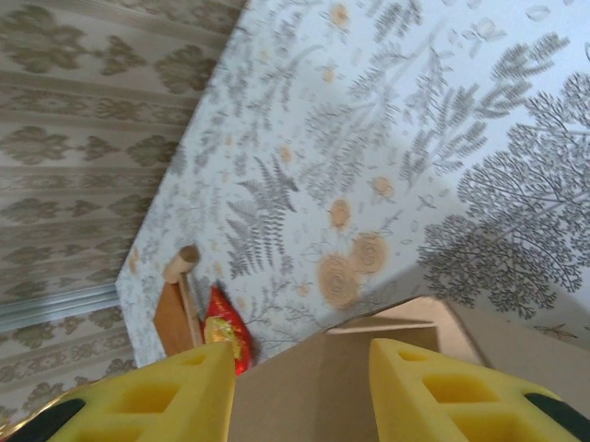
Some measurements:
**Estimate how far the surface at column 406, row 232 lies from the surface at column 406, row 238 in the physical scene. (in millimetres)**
4 millimetres or so.

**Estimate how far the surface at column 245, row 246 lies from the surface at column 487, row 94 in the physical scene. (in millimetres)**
268 millimetres or so.

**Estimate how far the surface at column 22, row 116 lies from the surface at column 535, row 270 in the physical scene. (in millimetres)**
469 millimetres or so.

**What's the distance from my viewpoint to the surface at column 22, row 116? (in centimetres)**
Maybe 37.0 centimetres.

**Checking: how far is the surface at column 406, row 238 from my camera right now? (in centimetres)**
It's about 24.1 centimetres away.

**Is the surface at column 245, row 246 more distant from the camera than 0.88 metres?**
No

